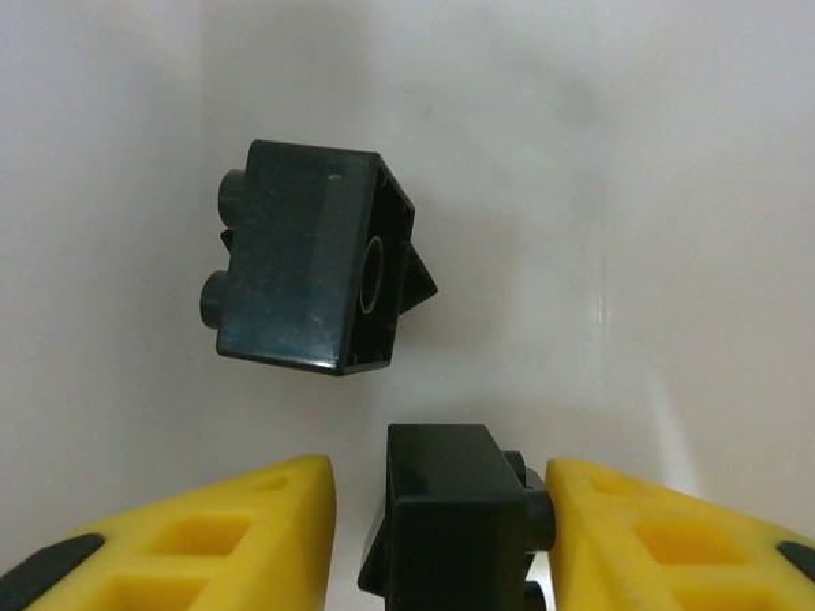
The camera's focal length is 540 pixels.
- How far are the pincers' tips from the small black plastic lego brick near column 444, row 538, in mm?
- 21 mm in a straight line.
